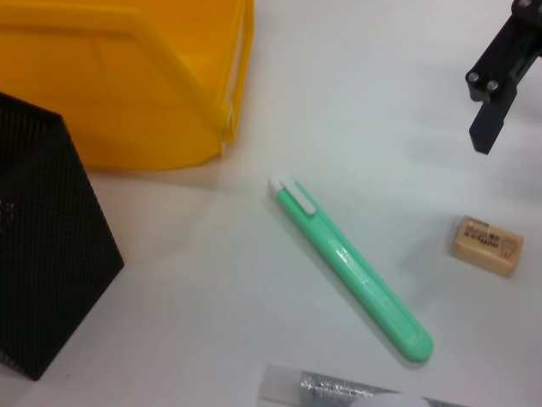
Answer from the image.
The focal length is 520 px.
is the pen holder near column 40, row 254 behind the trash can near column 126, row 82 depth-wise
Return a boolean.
false
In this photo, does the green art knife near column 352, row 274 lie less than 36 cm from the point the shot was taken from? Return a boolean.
true
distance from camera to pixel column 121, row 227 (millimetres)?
298
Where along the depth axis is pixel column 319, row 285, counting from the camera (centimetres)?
27.7
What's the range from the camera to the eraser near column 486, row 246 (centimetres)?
27.8
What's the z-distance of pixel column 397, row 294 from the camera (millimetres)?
274
